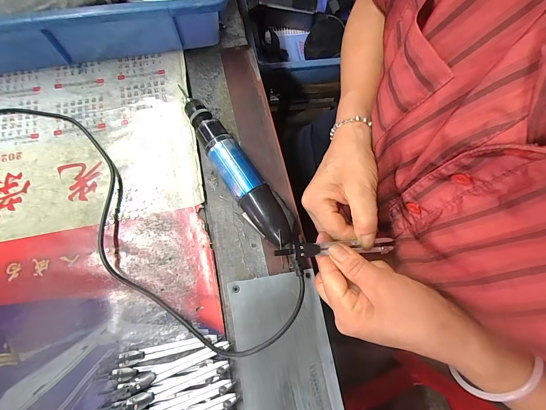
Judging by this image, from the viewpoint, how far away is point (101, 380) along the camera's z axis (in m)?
0.28

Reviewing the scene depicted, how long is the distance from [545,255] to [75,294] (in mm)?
396

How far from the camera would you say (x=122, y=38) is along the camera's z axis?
1.183ft

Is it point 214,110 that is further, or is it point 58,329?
point 214,110

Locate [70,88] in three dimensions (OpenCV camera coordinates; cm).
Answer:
(-27.1, -15.5, 38.0)

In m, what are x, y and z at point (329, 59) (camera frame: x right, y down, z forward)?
(0.108, -0.280, 0.547)

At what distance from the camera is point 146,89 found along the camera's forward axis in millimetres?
385

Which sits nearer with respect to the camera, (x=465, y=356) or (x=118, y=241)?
(x=465, y=356)

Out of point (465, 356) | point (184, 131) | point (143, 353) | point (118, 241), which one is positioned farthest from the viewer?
point (184, 131)

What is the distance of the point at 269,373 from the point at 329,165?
20.9 centimetres

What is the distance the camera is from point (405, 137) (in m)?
0.23

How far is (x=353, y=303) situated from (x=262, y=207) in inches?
5.07

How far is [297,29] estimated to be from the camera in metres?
0.65

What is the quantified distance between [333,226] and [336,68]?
0.42 meters

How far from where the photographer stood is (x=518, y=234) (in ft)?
0.60

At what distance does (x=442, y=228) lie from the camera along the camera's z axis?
22.7 centimetres

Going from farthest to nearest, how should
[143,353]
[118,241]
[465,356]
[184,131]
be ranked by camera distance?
[184,131] > [118,241] > [143,353] > [465,356]

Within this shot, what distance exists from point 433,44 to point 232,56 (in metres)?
0.29

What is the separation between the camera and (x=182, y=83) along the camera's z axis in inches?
15.07

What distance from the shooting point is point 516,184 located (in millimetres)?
175

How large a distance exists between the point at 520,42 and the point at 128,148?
14.70 inches

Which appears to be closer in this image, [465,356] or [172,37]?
[465,356]

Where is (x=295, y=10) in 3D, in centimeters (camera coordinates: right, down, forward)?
(4.8, -42.3, 62.0)
